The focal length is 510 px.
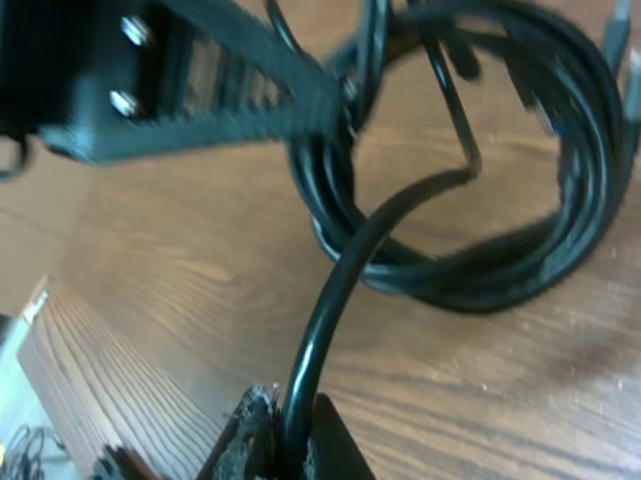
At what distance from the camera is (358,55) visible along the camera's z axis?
153 mm

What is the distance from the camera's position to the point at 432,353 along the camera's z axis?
1.067ft

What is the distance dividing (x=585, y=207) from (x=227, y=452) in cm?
14.5

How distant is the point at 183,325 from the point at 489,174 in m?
0.334

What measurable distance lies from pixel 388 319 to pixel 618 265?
143 millimetres

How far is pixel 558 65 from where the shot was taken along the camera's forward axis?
0.524 ft

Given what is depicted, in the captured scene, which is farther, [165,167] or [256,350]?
[165,167]

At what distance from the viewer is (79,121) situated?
14.3 centimetres

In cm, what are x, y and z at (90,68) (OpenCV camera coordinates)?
(-6.5, -4.9, 14.0)

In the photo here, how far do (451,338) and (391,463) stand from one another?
0.085m

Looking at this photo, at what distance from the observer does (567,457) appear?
256mm

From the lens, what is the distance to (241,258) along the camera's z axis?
1.626 ft

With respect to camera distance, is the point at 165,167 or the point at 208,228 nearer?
the point at 208,228

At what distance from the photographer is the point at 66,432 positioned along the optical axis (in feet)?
1.945

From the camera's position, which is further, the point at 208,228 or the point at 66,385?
the point at 66,385

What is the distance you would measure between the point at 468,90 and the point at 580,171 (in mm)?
236

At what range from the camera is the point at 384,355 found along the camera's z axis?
0.348m

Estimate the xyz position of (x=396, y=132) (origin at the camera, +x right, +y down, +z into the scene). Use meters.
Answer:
(0.062, -0.088, 0.419)

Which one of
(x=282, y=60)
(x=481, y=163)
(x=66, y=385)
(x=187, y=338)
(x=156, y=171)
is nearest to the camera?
(x=282, y=60)

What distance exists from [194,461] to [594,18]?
1.484 feet

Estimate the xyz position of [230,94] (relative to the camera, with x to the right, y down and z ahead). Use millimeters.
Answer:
(-27, -44, 151)

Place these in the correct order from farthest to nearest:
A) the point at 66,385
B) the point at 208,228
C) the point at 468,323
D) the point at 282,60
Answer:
the point at 66,385 → the point at 208,228 → the point at 468,323 → the point at 282,60

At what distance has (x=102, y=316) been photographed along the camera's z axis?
64.5cm
